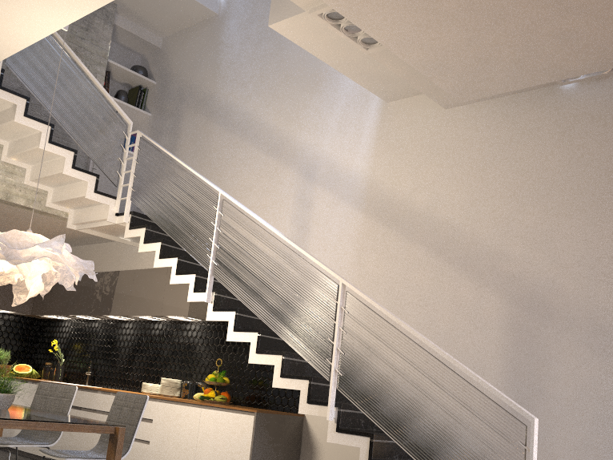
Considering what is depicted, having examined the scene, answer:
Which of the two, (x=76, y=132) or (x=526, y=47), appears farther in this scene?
(x=76, y=132)

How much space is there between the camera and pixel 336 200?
6673 millimetres

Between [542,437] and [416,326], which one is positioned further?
[416,326]

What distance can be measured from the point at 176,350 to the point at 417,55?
426 cm

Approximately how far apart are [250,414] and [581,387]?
8.56 ft

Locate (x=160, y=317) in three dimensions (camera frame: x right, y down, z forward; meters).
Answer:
(-1.59, 0.95, 7.63)

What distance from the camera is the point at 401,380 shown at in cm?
462

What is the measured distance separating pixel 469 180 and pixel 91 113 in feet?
12.8

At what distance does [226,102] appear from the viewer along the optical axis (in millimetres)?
8155

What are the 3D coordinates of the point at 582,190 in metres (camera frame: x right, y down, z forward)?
(1.96, -0.28, 5.15)

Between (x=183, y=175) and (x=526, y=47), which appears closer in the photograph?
(x=526, y=47)

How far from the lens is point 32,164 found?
760 centimetres

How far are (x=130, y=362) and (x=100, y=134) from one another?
2672 mm

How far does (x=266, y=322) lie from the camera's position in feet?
18.2

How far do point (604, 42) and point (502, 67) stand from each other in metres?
0.68

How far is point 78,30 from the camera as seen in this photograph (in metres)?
8.25

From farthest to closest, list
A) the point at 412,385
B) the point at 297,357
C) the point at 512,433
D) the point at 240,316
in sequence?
the point at 240,316 → the point at 297,357 → the point at 412,385 → the point at 512,433

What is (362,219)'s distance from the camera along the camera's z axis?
21.0 ft

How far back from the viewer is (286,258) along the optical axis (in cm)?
558

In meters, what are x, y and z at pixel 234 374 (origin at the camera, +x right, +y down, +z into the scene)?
(-0.71, 1.43, 6.97)

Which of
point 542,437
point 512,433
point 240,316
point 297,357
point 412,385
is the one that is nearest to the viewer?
point 512,433

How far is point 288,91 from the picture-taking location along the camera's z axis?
24.6 ft

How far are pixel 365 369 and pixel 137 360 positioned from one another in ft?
13.3
